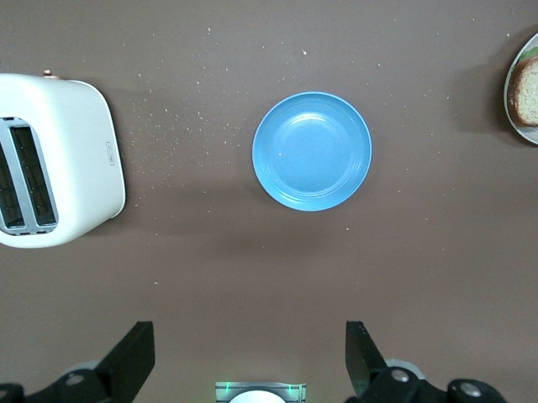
Pulling the white toaster toward the side edge of the photo it's farthest from: right or left?
=> right
Which half of the frame is the worse place to drop a tool that must not touch the white toaster, right or left?
=> left
